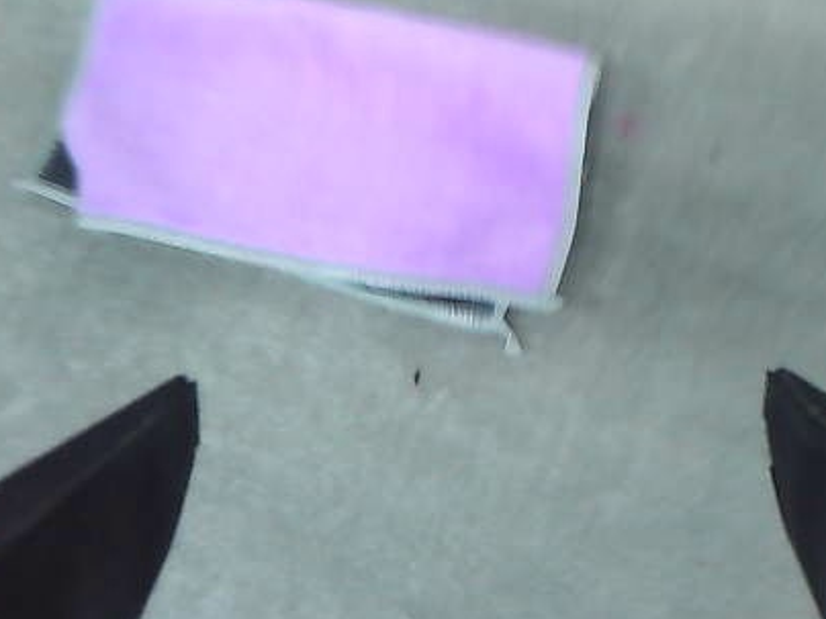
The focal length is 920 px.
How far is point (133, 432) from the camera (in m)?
0.106
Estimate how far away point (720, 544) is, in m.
0.329
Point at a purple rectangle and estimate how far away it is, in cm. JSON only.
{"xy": [322, 135], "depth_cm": 39.4}
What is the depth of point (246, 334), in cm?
38.1
